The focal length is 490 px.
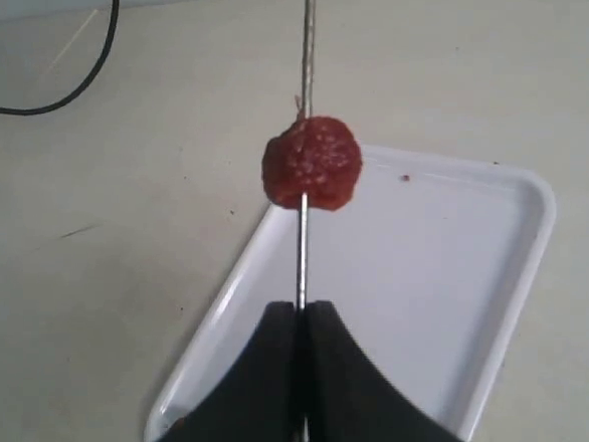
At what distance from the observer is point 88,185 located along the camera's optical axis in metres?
0.56

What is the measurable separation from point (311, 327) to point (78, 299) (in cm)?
42.2

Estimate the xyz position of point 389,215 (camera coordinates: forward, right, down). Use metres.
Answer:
(0.341, 0.065, -0.004)

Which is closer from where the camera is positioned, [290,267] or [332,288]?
[332,288]

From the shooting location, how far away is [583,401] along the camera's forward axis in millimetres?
239

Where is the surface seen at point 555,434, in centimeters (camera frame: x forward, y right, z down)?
(23.8, 12.2, 10.0)

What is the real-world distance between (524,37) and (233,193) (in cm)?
26.0

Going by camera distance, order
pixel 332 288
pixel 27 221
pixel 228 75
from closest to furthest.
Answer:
pixel 332 288
pixel 228 75
pixel 27 221

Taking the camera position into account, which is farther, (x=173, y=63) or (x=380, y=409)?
(x=173, y=63)

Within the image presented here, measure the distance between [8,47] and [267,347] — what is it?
1.11m

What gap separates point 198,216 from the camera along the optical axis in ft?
1.46

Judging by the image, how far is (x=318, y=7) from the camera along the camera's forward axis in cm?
51.9

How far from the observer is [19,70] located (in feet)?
2.87

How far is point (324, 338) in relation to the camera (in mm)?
97

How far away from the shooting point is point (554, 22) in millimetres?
357

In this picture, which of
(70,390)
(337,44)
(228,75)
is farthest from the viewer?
(228,75)

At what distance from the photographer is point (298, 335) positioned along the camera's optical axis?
0.343 ft

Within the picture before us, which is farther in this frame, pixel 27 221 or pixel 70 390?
pixel 27 221

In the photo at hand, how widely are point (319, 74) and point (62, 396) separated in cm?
35.4

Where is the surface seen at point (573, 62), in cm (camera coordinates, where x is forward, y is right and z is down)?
(33.3, 18.8, -10.7)

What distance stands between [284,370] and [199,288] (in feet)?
1.06

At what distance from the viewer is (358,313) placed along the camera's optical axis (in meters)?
0.32

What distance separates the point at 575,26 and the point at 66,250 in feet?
1.63
